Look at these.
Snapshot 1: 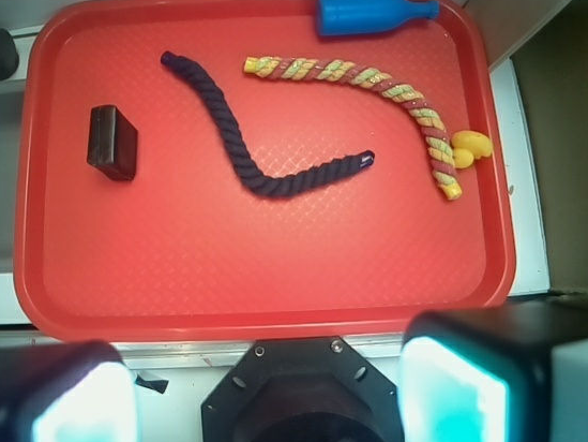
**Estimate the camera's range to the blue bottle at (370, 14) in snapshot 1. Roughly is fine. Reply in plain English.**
31 centimeters, roughly.

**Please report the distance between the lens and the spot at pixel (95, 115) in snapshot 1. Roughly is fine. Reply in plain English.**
Roughly 26 centimeters from the viewpoint.

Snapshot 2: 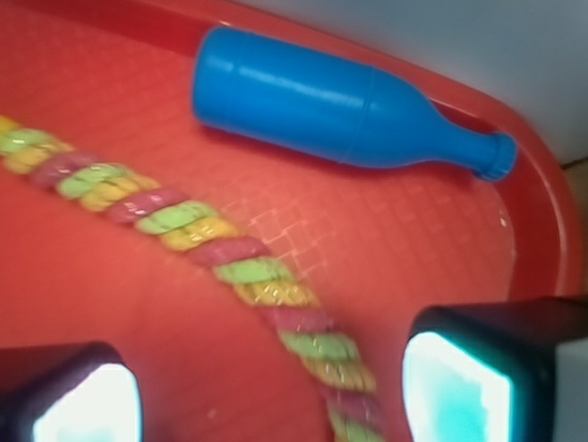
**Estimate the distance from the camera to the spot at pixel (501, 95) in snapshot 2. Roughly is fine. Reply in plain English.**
Estimated at 13 centimeters.

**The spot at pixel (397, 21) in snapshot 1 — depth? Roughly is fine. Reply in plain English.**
The depth is 31 centimeters.

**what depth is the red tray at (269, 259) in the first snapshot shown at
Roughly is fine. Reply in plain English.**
Its depth is about 30 centimeters.

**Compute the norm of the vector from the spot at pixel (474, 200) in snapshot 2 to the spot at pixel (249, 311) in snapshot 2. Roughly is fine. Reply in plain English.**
approx 10 centimeters

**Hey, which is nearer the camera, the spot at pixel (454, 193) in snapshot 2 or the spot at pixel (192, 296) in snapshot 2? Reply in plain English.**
I'd say the spot at pixel (192, 296) in snapshot 2.

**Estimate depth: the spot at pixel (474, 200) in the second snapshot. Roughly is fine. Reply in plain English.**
Estimated at 14 centimeters.

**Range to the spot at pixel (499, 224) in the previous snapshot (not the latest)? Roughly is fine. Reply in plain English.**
The spot at pixel (499, 224) in the previous snapshot (not the latest) sits about 31 centimeters away.

